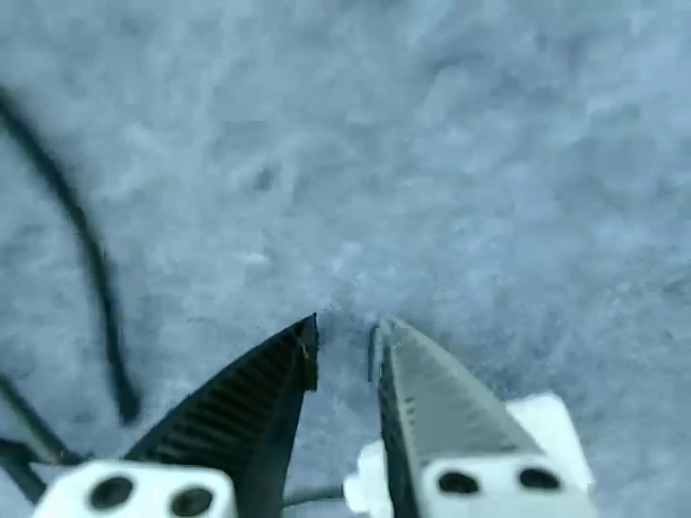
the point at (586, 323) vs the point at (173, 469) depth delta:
0.04 m
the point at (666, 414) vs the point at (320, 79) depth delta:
0.04 m
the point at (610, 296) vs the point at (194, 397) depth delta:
0.02 m
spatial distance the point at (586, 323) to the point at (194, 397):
0.09 m
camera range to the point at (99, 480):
0.07 m
